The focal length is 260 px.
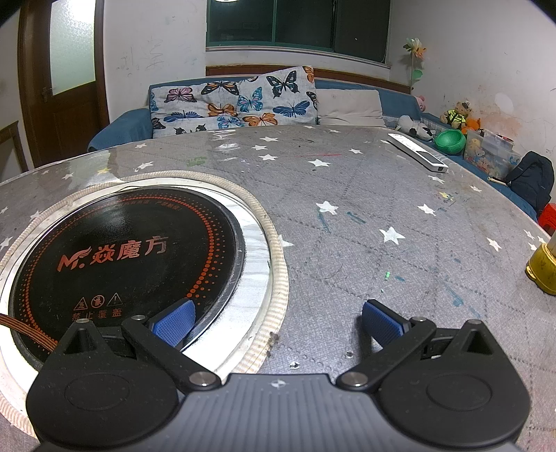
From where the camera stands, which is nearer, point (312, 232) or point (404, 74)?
point (312, 232)

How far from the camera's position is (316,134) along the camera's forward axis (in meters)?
0.463

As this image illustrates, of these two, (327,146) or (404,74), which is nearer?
(327,146)

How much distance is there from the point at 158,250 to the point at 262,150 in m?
0.240

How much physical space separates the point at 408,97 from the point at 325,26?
1.211 meters

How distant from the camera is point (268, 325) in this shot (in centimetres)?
14.6

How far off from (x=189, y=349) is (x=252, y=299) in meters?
0.053

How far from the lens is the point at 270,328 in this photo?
0.144m

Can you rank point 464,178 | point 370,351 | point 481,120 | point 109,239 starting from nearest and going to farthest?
1. point 370,351
2. point 109,239
3. point 464,178
4. point 481,120

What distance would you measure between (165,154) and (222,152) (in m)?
0.094

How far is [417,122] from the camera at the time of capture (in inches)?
74.63

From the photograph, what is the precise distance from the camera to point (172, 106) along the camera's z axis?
140.7 centimetres

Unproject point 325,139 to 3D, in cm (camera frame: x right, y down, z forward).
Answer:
(8.6, -18.4, 44.4)

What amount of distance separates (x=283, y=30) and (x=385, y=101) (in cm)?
130.6

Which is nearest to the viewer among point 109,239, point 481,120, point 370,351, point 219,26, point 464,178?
point 370,351

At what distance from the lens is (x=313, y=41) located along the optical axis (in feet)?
7.050

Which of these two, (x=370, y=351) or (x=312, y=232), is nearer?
(x=370, y=351)

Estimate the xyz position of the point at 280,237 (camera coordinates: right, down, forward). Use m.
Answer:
(0.001, -0.001, 0.212)

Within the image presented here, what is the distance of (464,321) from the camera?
0.144 metres

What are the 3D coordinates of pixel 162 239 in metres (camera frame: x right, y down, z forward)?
(-0.101, 0.000, 0.208)

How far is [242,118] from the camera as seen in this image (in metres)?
1.566

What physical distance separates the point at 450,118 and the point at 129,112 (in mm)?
2499

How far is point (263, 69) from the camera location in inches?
72.63
